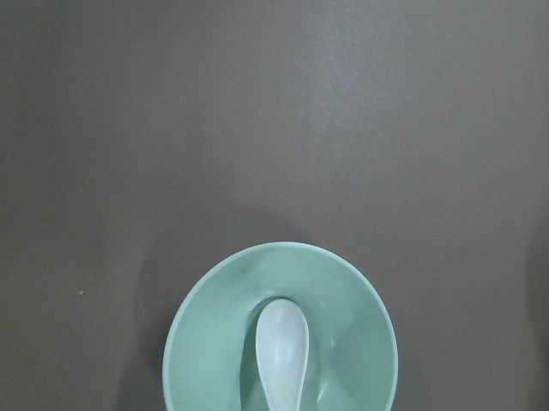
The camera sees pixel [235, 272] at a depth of 9.4 inches.
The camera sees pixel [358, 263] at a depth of 11.9 inches.
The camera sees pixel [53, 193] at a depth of 10.2 inches.
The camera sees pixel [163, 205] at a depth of 10.8 inches.
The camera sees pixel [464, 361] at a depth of 12.2 inches.
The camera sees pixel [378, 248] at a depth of 12.1 inches.
